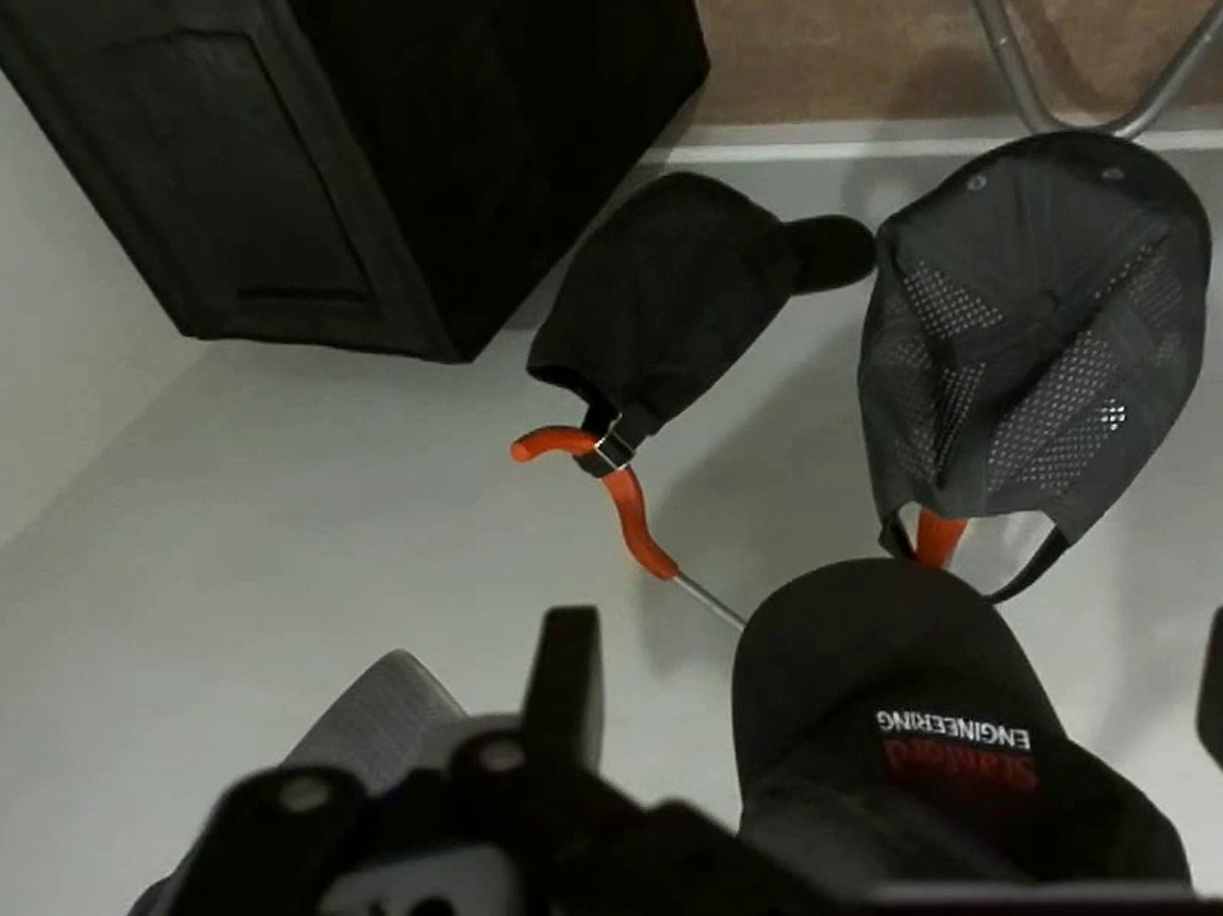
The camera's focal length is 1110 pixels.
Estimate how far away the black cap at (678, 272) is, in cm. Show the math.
Actual span ≈ 11.7 cm
Opposite edges: (627, 203), (740, 357)
Span in pixels = sqrt((740 - 627)^2 + (357 - 203)^2) = 191 px
Distance from the camera = focal length * actual span / span in pixels = 1110 * 11.7 / 191 = 68.0 cm
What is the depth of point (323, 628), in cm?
121.6
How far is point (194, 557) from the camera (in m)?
1.368
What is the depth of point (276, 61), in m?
1.085
